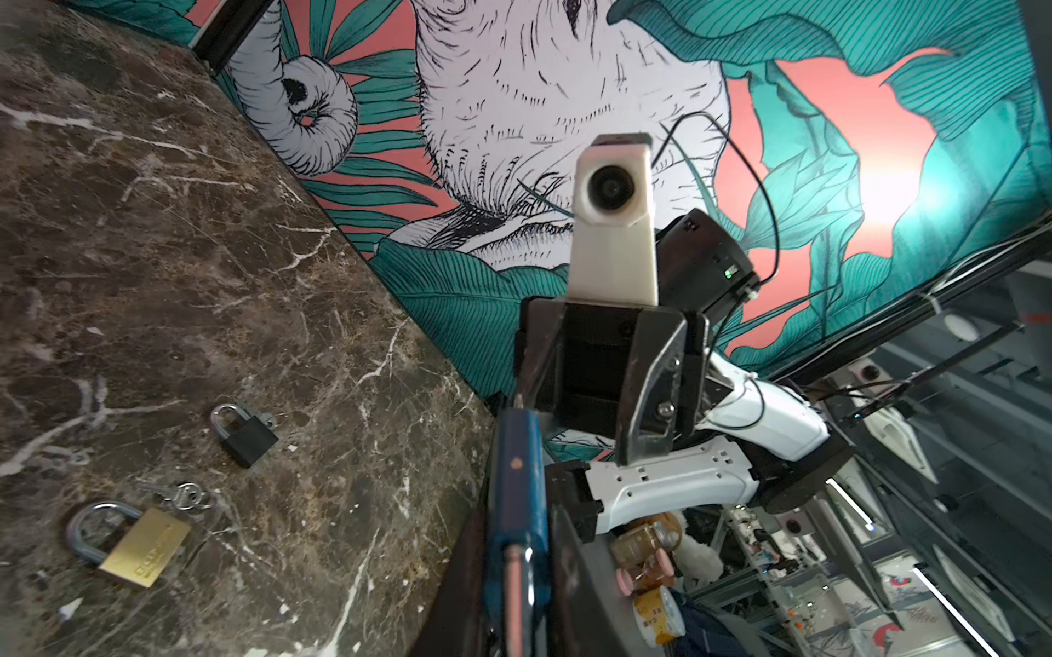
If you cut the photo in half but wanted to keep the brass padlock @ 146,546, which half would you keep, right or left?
left
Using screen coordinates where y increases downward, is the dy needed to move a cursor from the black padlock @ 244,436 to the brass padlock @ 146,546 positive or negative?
positive
